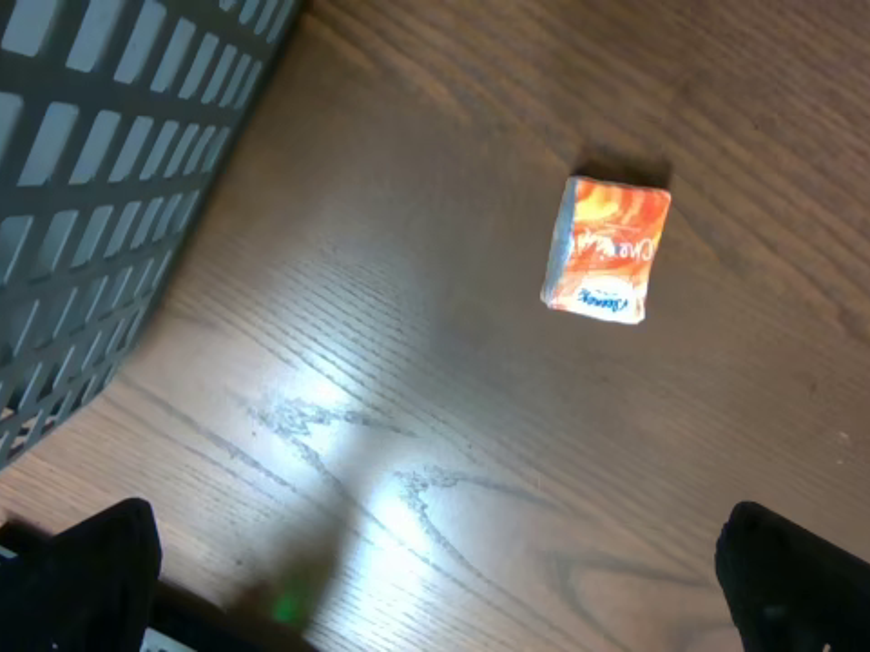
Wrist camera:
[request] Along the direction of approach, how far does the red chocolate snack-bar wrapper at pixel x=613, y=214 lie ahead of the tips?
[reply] 24.1cm
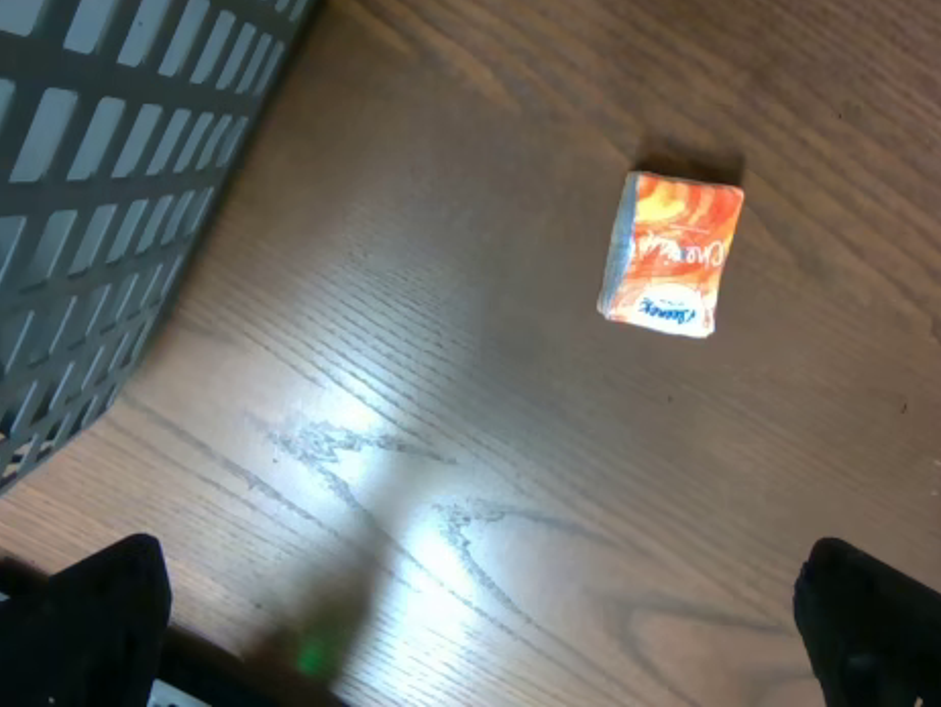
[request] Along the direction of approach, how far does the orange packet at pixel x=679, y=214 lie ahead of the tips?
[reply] 23.8cm
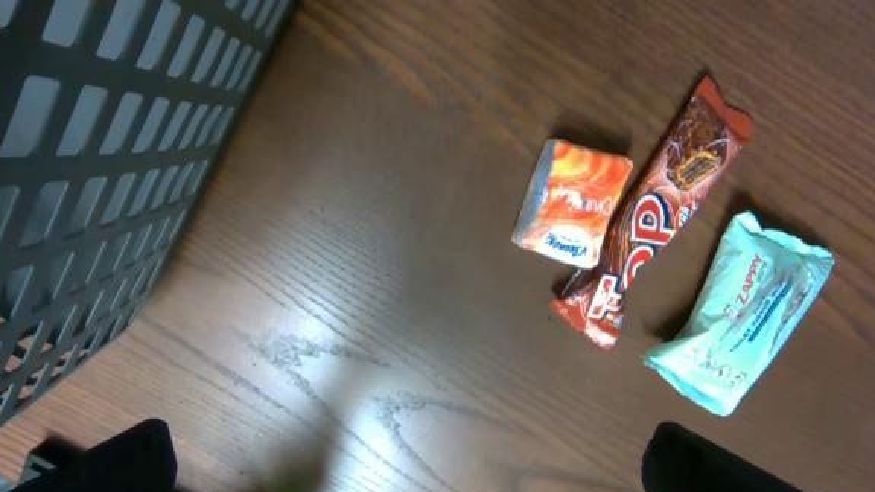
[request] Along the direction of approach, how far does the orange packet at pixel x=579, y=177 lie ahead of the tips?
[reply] 23.3cm
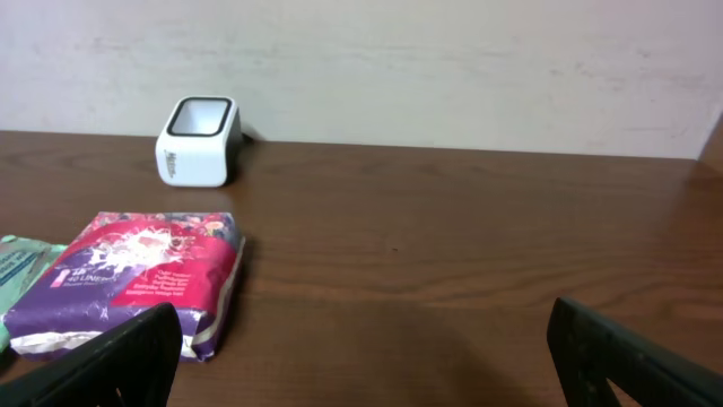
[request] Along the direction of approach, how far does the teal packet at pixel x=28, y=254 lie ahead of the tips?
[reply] 18.7cm
